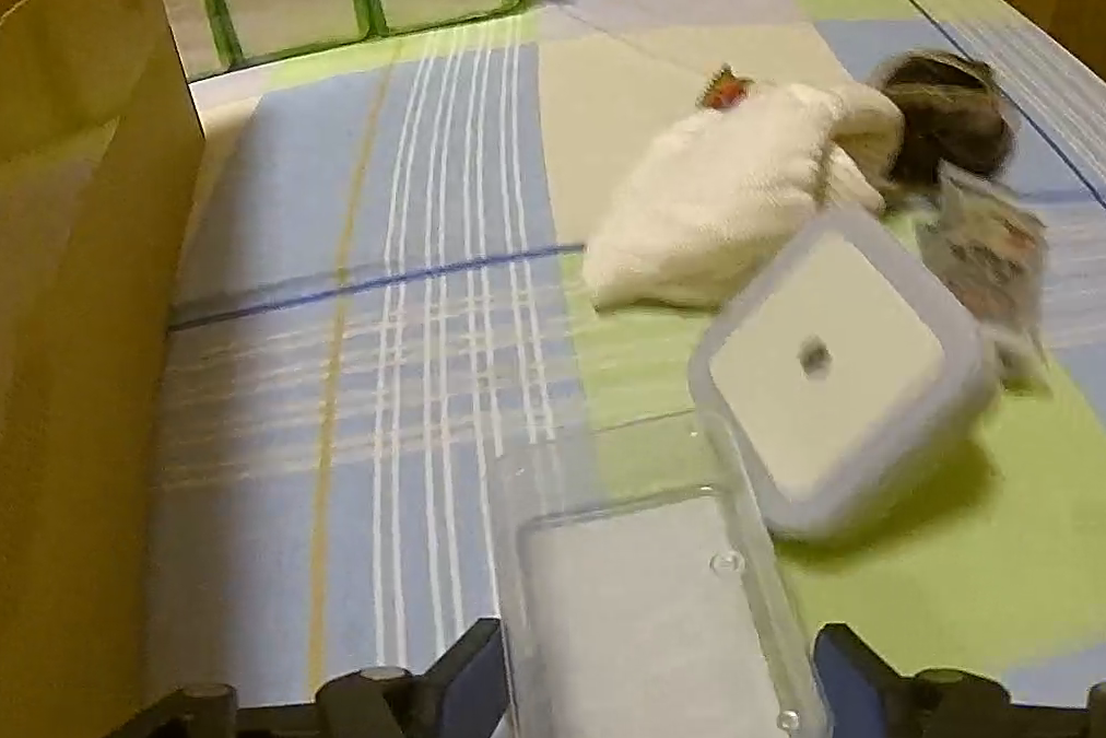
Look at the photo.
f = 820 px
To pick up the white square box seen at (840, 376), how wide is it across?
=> 60 mm
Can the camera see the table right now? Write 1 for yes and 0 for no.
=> 1
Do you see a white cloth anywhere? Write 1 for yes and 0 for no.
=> 1
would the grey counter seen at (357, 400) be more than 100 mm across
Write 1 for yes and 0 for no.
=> I can't answer that: there isn't a grey counter in the photo.
